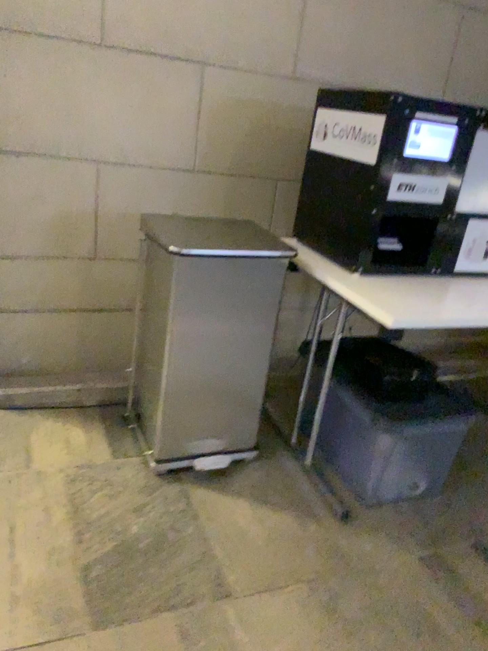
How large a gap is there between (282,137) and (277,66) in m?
0.27

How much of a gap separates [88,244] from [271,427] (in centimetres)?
103

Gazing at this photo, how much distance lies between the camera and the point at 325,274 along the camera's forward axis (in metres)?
1.61

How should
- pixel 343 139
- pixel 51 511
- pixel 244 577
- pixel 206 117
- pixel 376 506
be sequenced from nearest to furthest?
pixel 244 577, pixel 51 511, pixel 343 139, pixel 376 506, pixel 206 117

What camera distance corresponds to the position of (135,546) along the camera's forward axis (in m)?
1.46

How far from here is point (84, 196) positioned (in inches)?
81.1

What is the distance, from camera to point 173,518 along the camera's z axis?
1583 millimetres

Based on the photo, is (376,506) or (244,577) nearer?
(244,577)

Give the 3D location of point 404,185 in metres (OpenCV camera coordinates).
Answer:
(0.47, -0.39, 1.56)

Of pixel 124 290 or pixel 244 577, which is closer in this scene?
pixel 244 577

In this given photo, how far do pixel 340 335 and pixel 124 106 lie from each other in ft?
3.91

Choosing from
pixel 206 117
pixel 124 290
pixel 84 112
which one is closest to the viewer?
pixel 84 112

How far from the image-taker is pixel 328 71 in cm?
221

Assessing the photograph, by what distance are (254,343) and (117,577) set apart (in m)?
0.75

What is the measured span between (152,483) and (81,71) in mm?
1434

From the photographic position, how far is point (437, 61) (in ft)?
7.76

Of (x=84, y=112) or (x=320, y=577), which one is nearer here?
(x=320, y=577)

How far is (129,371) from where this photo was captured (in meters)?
2.19

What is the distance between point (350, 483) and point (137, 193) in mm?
1340

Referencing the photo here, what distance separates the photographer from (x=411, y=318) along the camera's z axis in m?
1.41

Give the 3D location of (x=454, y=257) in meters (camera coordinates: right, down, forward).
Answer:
(0.67, -0.19, 1.70)

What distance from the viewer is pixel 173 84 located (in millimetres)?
2020

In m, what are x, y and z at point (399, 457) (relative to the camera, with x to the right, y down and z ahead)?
(0.49, 0.44, 1.70)
